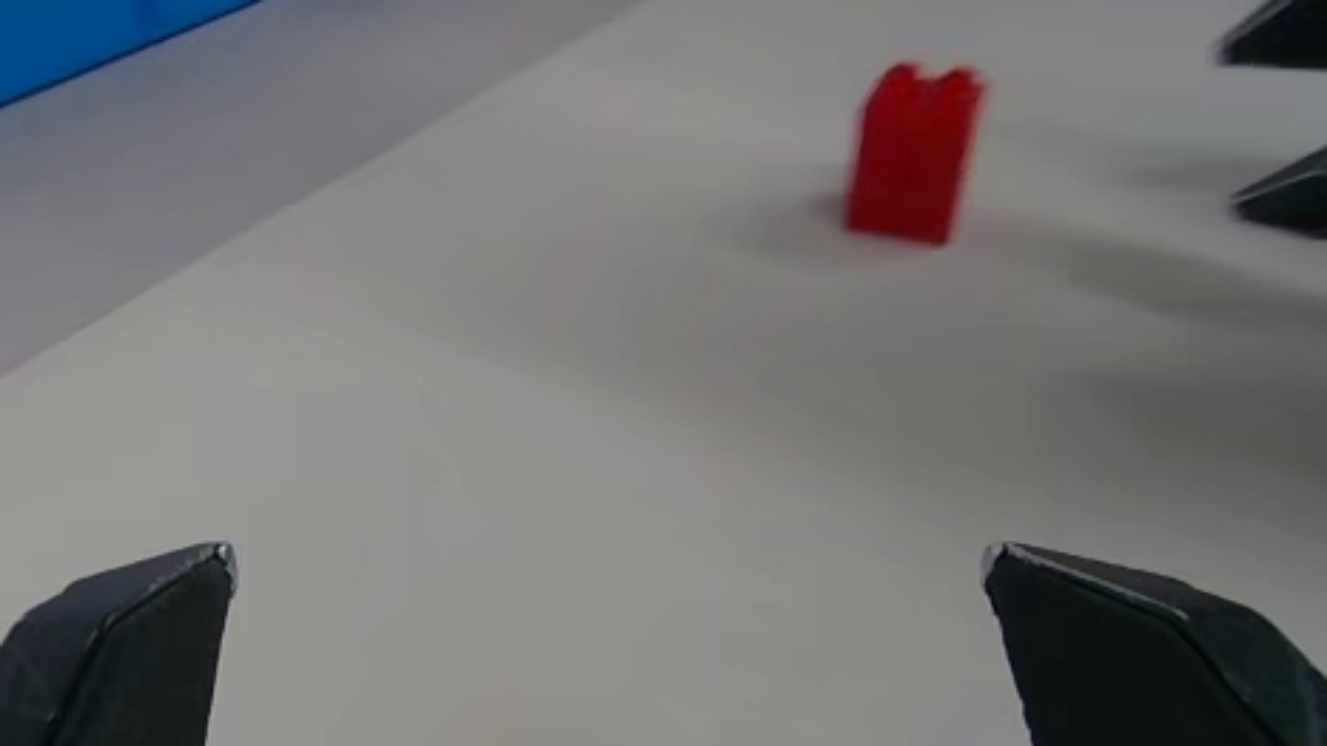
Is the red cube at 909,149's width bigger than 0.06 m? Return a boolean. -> false
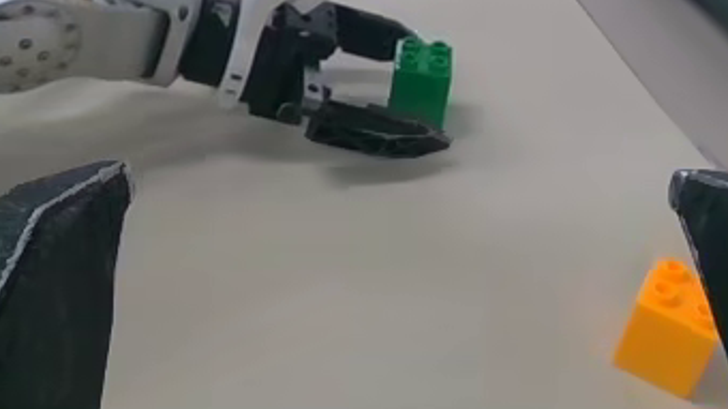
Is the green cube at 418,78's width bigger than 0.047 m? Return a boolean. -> false
